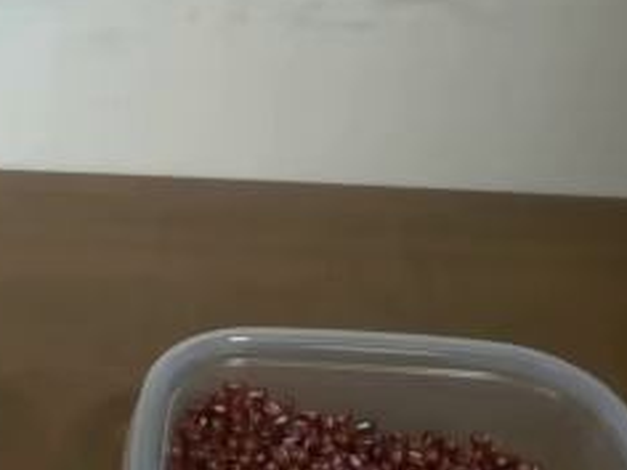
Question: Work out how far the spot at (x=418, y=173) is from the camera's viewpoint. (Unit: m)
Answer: The camera is separated from the spot at (x=418, y=173) by 0.642 m.

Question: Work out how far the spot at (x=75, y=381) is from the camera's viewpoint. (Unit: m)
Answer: The camera is separated from the spot at (x=75, y=381) by 0.399 m.

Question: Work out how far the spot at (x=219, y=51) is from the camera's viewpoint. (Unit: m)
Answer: The camera is separated from the spot at (x=219, y=51) by 0.590 m.

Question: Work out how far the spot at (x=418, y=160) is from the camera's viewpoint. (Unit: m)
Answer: The camera is separated from the spot at (x=418, y=160) by 0.636 m.

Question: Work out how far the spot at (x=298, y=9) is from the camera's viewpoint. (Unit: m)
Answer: The camera is separated from the spot at (x=298, y=9) by 0.582 m.

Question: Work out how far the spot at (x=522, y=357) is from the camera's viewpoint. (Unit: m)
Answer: The camera is separated from the spot at (x=522, y=357) by 0.324 m.

